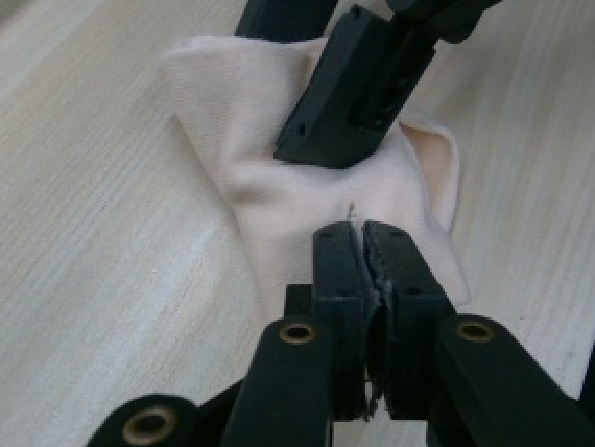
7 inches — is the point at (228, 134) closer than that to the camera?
Yep.
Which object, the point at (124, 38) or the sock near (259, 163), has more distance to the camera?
The point at (124, 38).
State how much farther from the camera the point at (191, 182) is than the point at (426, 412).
3 inches.
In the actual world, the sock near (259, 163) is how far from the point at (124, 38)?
3 inches.
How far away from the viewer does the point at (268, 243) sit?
4 inches.
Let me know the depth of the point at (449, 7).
4 inches.
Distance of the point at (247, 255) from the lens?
5 inches.
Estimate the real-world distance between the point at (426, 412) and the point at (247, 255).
3 inches.
